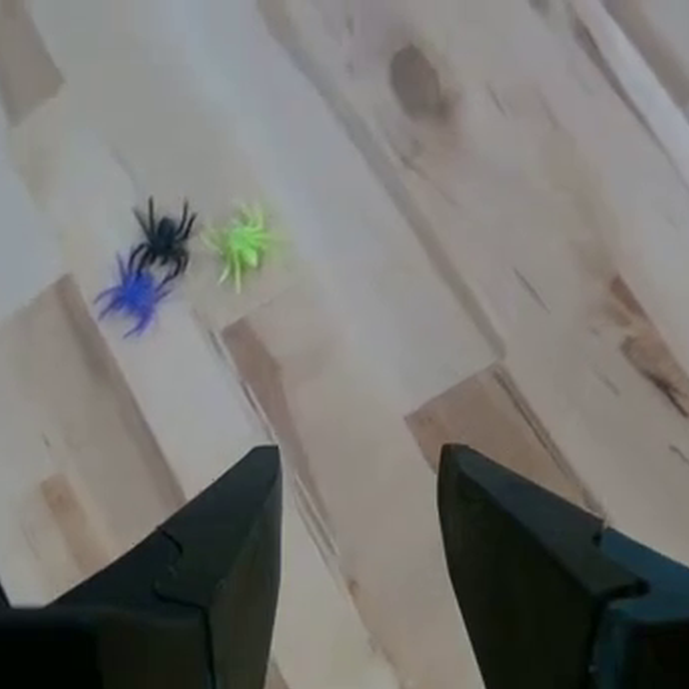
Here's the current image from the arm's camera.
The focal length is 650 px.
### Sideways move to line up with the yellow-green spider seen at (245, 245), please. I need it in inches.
Just about 1.3in to the left.

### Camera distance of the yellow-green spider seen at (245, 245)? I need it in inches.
Somewhere near 9.9in.

